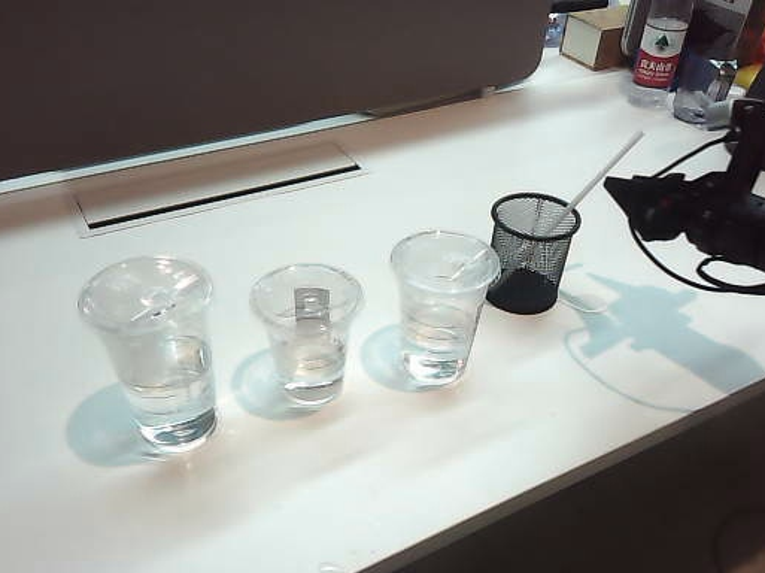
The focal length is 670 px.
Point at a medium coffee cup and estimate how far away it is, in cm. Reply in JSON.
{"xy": [440, 306], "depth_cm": 58.6}
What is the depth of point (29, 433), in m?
0.594
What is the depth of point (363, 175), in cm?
96.0
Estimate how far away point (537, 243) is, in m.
0.677
